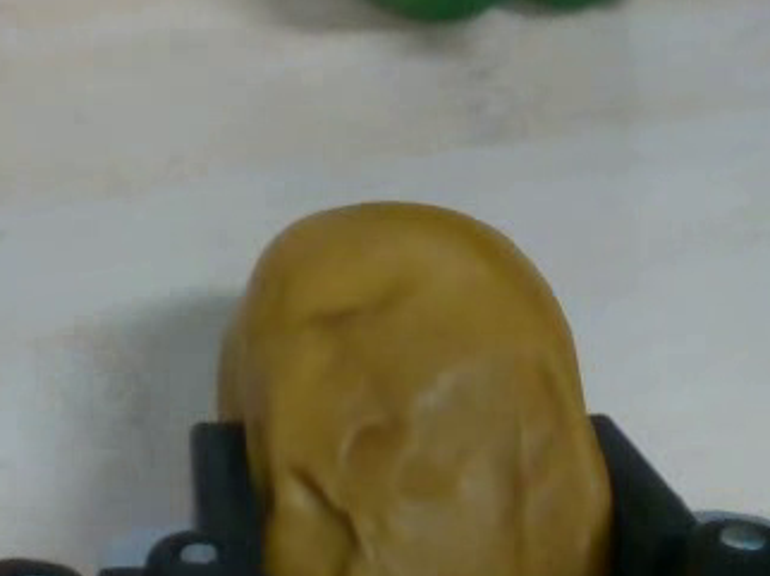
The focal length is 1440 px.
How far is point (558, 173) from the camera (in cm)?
25.2
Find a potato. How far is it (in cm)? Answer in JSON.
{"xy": [431, 455], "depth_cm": 16.4}
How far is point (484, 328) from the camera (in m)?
0.173
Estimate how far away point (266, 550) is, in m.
0.161
